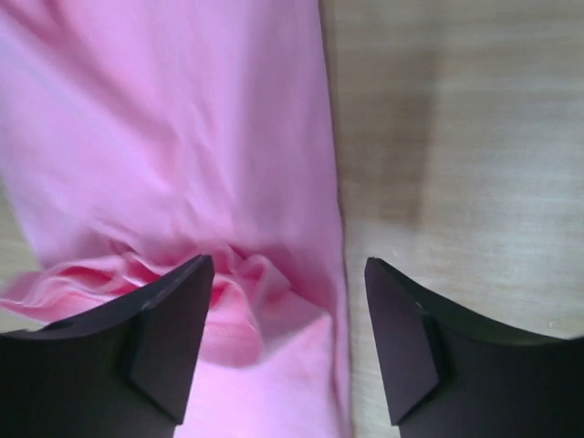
The spot at pixel <567, 231> appears at a camera distance of 14.6 cm.
The spot at pixel <261, 244> sits 19.7 cm from the camera.
The spot at pixel <434, 211> appears at a camera distance of 16.0 cm.
The spot at pixel <327, 278> is at a depth of 19.1 cm.
In camera coordinates, the spot at pixel <563, 126> has a depth of 13.3 cm.
The spot at pixel <380, 251> sits 17.6 cm from the camera.
